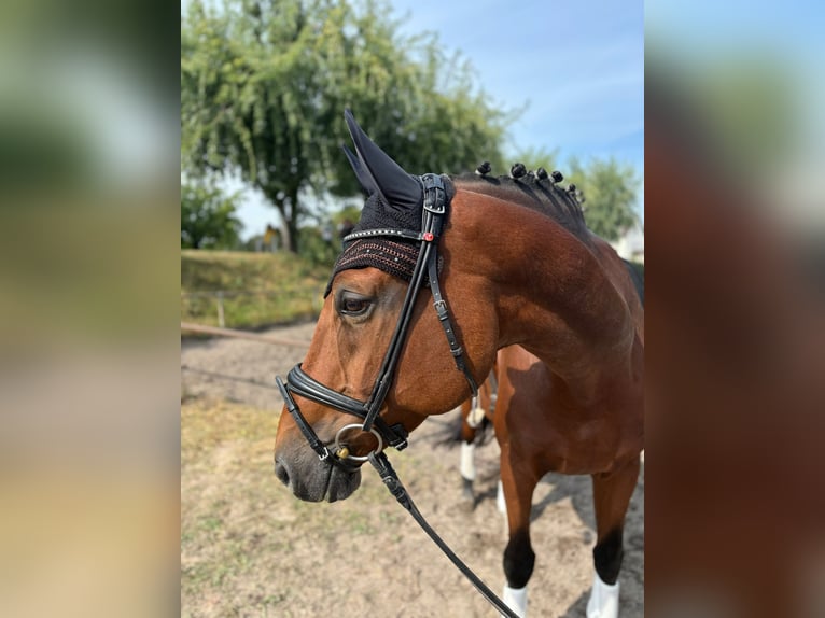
The metal bit ring @ (x=348, y=455) is roughly 8 cm across.
From one end to the other, the black leather bridle @ (x=396, y=341) is roughly 50 cm.
The black leather bridle @ (x=396, y=341) has a depth from the camera of 95 cm.
The metal bit ring @ (x=348, y=455) appears at a camera distance of 101 cm.
